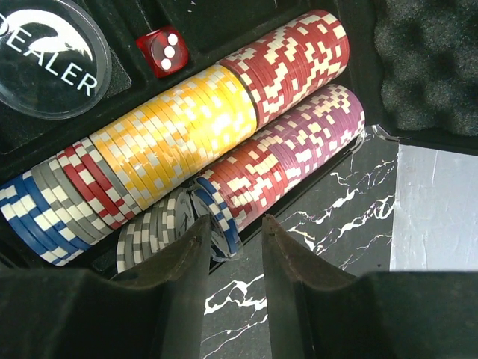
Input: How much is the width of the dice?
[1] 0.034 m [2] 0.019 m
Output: 2
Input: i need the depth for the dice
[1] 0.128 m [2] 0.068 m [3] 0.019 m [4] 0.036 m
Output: 1
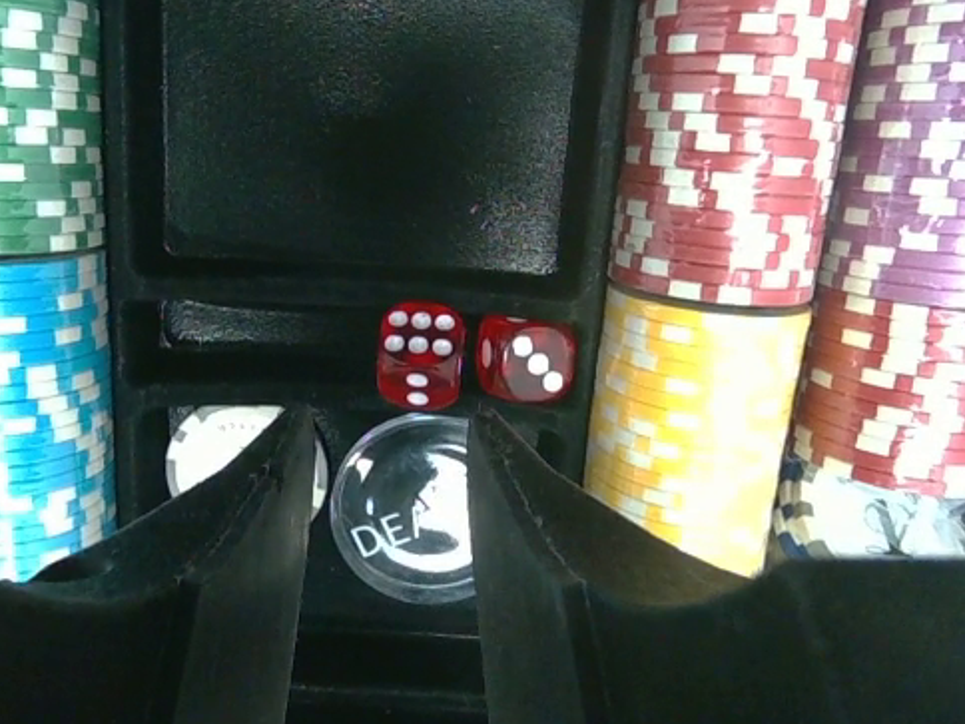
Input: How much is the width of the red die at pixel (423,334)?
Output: 0.018 m.
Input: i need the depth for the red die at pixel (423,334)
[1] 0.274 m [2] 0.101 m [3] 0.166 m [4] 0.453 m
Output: 3
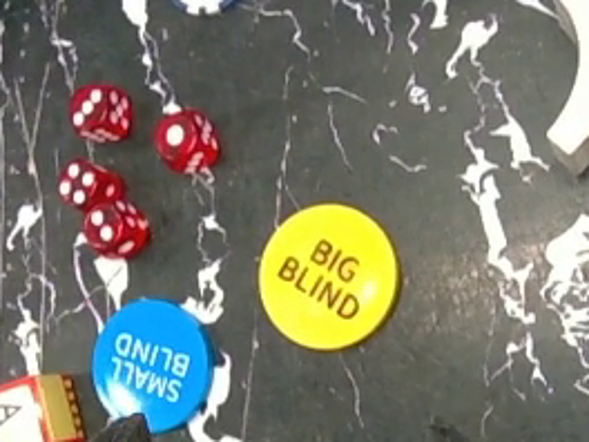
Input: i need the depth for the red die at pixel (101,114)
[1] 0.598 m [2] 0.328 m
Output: 2
